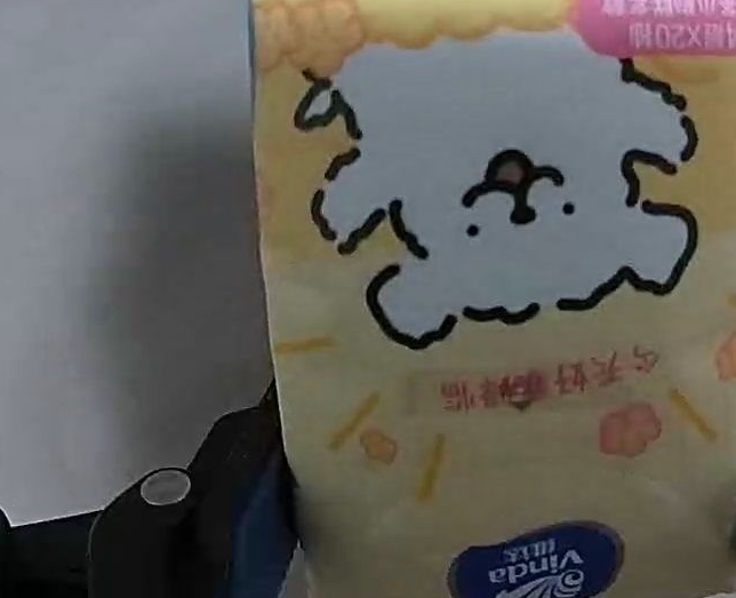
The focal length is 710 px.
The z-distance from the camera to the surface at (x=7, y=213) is 16 cm.
